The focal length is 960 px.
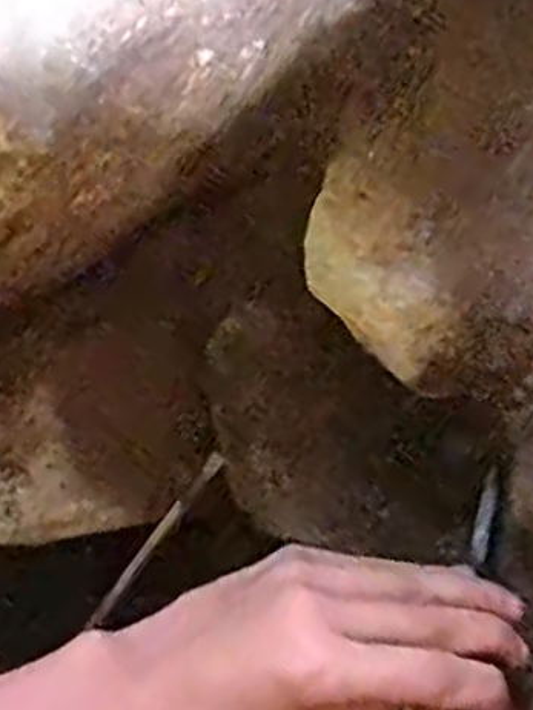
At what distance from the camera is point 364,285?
1.350 ft

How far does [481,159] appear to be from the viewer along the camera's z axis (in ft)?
1.339

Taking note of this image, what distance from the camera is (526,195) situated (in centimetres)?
39.8

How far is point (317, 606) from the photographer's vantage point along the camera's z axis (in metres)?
0.352

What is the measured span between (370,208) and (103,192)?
0.444 feet

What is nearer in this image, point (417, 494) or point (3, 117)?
point (3, 117)

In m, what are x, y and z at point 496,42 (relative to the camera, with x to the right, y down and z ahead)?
(0.104, -0.141, 0.423)

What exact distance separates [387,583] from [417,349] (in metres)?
0.099

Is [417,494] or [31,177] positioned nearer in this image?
[31,177]

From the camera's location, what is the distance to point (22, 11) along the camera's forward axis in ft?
1.220

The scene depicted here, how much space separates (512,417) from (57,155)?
0.231 metres

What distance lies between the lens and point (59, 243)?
0.476 metres

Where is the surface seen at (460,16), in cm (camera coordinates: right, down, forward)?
(8.9, -15.6, 42.9)

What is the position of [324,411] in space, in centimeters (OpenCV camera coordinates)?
(3.1, 2.9, 51.3)

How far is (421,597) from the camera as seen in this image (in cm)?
38.0

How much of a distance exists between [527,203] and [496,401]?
0.292ft

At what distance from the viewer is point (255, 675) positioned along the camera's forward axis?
35.1 cm

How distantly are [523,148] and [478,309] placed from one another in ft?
0.237

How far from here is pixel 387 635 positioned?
0.354 metres

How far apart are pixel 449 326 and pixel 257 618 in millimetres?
144
